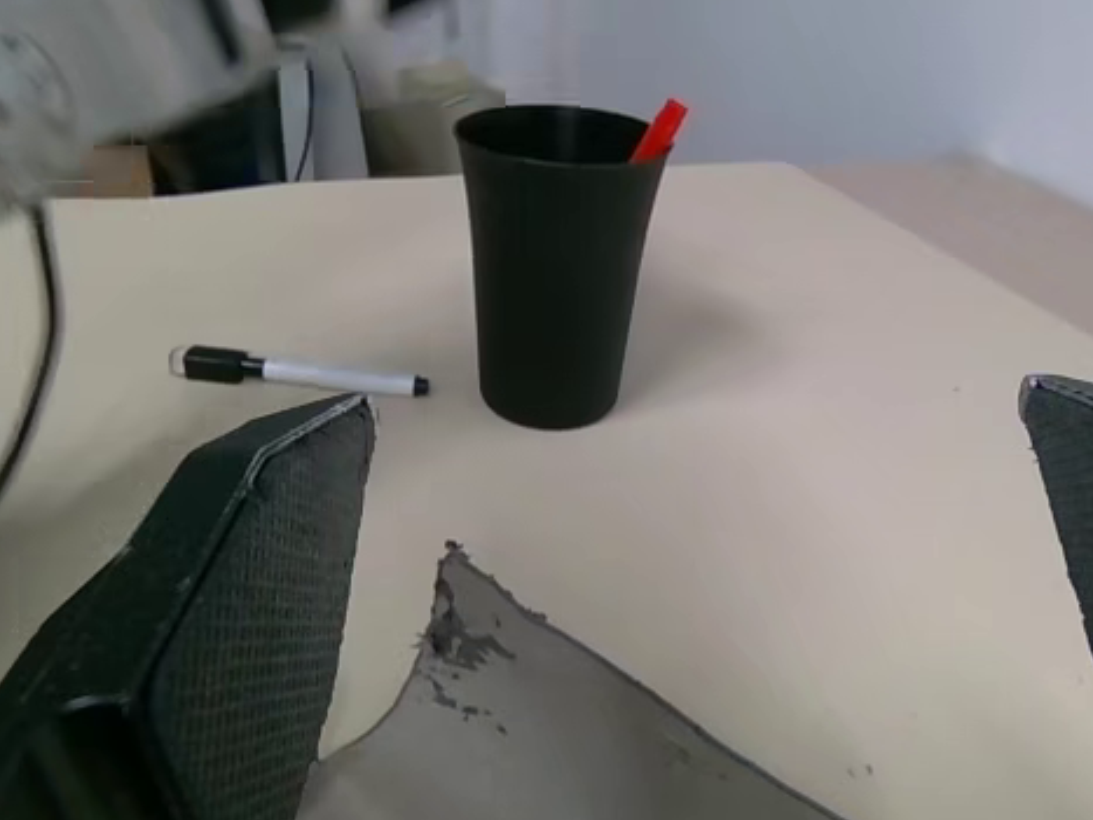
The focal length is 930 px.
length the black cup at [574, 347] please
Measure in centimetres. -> 13.1 centimetres.
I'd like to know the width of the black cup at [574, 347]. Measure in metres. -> Approximately 0.065 metres.
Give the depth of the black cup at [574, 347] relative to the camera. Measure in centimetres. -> The black cup at [574, 347] sits about 36.1 centimetres away.
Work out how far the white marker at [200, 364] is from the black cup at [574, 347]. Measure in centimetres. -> Somewhere around 15.7 centimetres.
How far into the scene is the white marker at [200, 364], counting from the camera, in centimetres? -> Depth: 38.1 centimetres.
